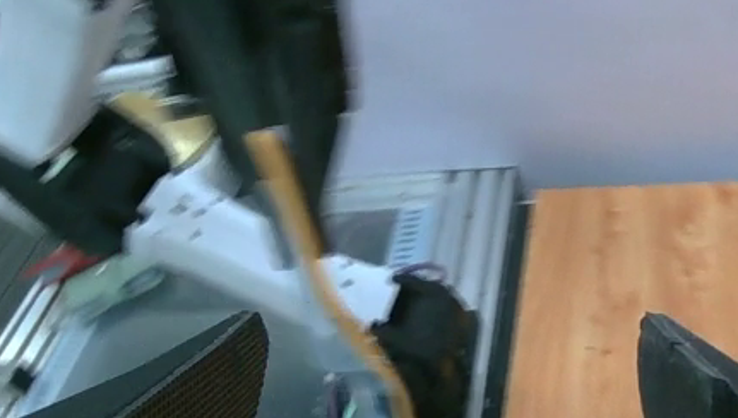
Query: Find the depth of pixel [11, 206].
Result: Roughly 0.547 m.
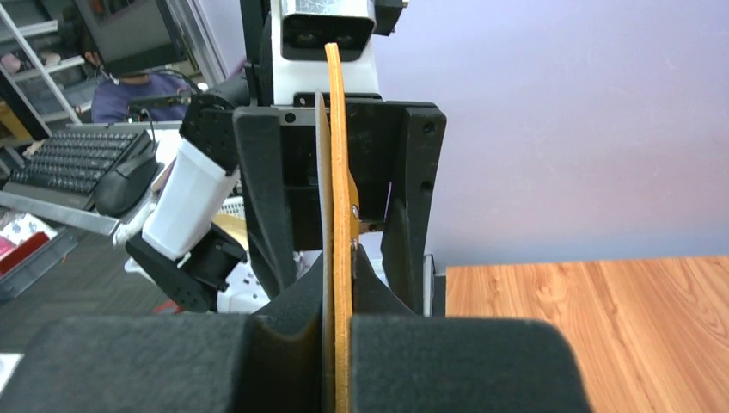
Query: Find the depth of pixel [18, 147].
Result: Roughly 3.577 m.
